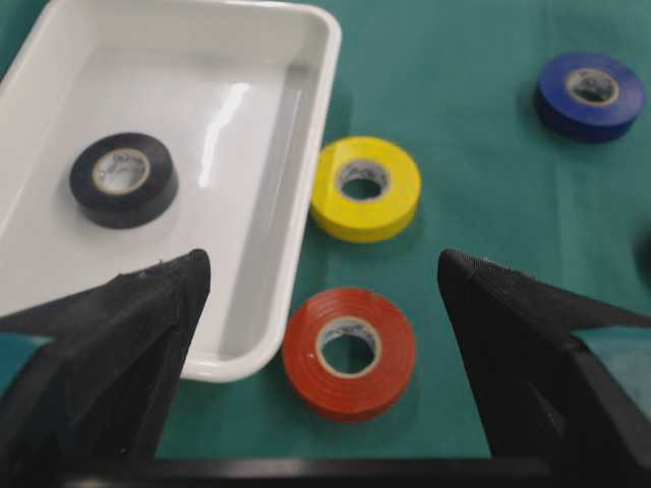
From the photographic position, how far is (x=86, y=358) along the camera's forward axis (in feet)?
0.32

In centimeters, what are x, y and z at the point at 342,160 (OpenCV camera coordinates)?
(1.7, -5.2, 43.1)

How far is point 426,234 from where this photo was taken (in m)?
0.42

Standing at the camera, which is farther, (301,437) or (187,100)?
(187,100)

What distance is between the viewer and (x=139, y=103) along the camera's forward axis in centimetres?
48.3

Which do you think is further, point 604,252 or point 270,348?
point 604,252

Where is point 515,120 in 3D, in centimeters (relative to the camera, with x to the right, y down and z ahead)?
(14.4, -8.6, 46.9)

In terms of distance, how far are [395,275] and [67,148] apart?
0.25 metres

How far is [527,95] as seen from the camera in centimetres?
48.3

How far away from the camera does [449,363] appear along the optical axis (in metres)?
0.37

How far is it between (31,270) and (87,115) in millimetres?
133

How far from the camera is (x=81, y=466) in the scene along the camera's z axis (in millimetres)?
96

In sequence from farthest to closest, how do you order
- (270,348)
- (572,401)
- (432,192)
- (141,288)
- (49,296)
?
(432,192) > (49,296) > (270,348) > (141,288) > (572,401)

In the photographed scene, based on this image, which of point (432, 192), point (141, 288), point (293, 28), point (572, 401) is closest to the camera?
point (572, 401)

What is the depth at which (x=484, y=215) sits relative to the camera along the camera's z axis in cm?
42.6

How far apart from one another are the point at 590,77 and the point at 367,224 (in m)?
0.22

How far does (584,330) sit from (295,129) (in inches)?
14.92

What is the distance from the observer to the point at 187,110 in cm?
47.9

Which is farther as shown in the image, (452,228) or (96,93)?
(96,93)

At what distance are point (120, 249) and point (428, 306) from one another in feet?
0.65

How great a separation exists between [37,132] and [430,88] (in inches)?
11.40

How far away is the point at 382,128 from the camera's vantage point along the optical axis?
0.47 meters

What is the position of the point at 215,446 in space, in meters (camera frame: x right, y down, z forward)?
(-0.055, 0.113, 0.348)
